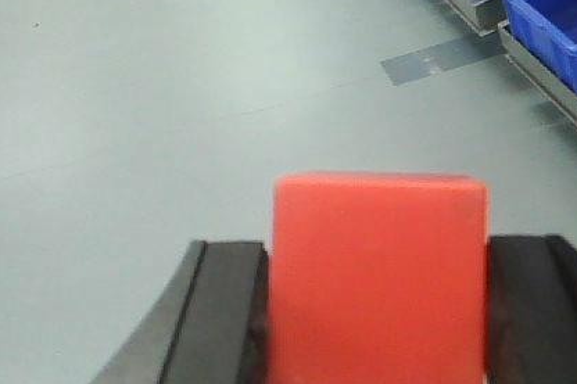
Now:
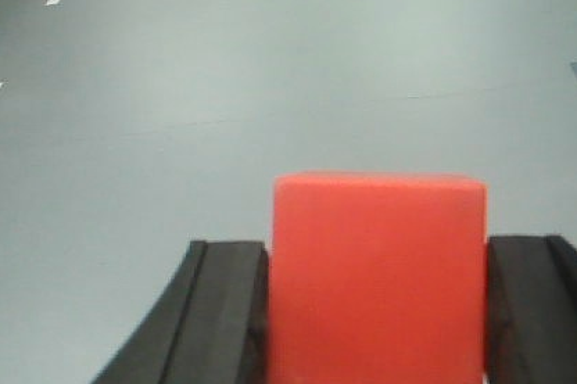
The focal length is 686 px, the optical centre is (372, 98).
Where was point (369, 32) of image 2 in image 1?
[191, 59]
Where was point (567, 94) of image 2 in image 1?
[380, 90]
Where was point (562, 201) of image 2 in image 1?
hidden
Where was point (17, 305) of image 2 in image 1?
out of view
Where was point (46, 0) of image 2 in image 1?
out of view
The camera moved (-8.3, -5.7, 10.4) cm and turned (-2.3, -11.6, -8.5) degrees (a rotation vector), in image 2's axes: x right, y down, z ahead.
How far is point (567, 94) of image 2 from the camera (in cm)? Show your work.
In image 1: (380, 90)
Lens distortion: small
Corrected for the turn = (380, 90) rotated by (2.3, 11.6, 8.5) degrees = (524, 74)
Shift in x = 524 - 567 = -43 px
Pixels from centre = 524 - 372 = 152 px
Depth = (focal length * move right - pixels from centre * move ahead) / shift = (686 * (-8.3) - 152 * 10.4) / (-43) = (-5693.8 - 1580.8) / (-43) = -7274.6 / (-43) = 169.2 cm
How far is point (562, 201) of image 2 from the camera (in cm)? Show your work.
In image 1: hidden, so can't triangulate
Estimated depth: about 142.6 cm
